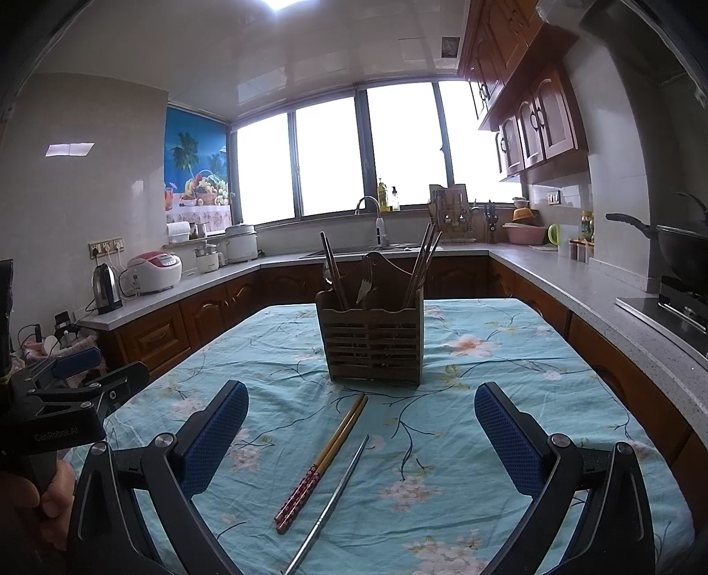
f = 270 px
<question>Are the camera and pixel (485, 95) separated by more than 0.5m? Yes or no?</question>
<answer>Yes.</answer>
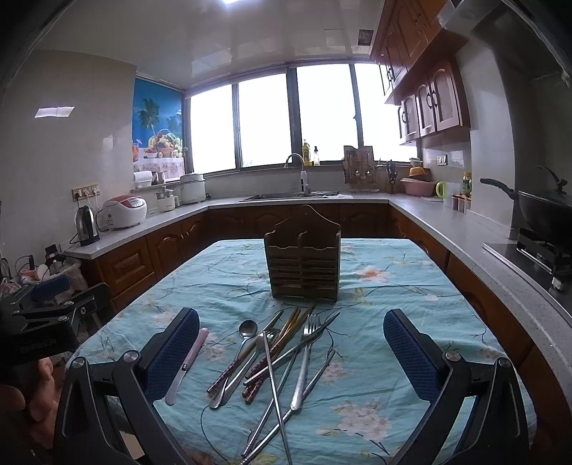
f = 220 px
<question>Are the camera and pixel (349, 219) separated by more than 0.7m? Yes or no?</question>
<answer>Yes.</answer>
